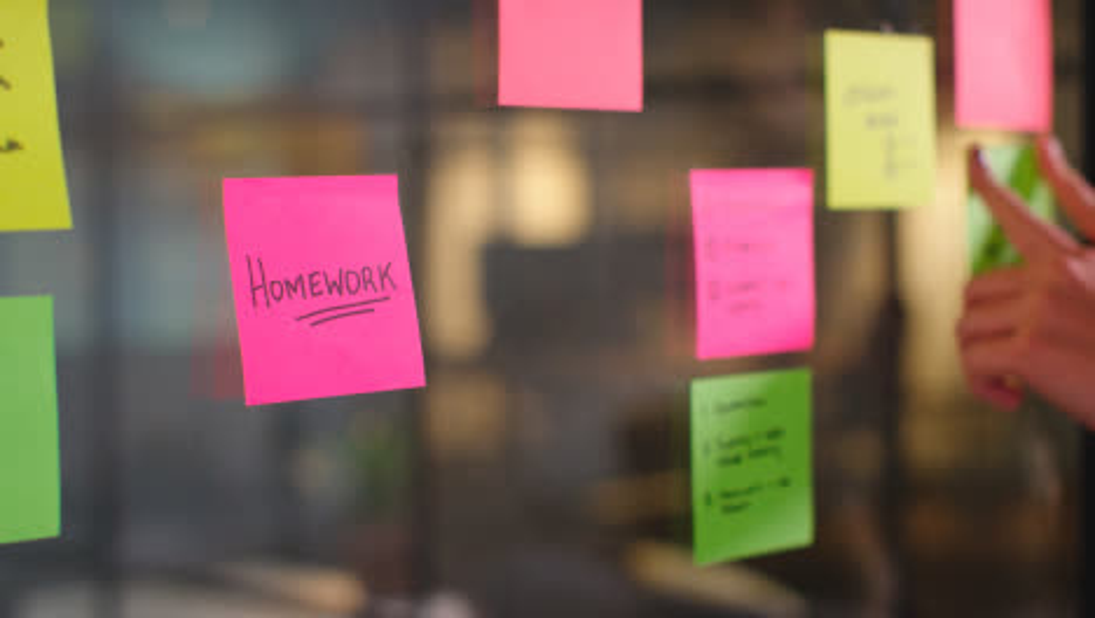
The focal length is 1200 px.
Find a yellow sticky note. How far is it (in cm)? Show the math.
Location: (880, 120)
Edge pixels: (878, 33), (883, 207)
Size in pixels = sqrt((883 - 878)^2 + (207 - 33)^2) = 174 px
Actual size: about 7.4 cm
Distance = focal length * actual size / size in pixels = 1200 * 7.4 / 174 = 51.0 cm
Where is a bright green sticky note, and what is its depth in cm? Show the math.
Location: (752, 464)
Edge pixels: (745, 555), (759, 375)
Size in pixels = sqrt((759 - 745)^2 + (555 - 375)^2) = 181 px
Actual size: about 7.5 cm
Distance = focal length * actual size / size in pixels = 1200 * 7.5 / 181 = 49.7 cm
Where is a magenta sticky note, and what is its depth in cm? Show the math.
Location: (321, 286)
Edge pixels: (293, 179), (349, 394)
Size in pixels = sqrt((349 - 293)^2 + (394 - 179)^2) = 222 px
Actual size: about 7.7 cm
Distance = focal length * actual size / size in pixels = 1200 * 7.7 / 222 = 41.6 cm
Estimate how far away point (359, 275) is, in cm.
42.3
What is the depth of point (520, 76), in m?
0.444
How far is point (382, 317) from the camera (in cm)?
42.6
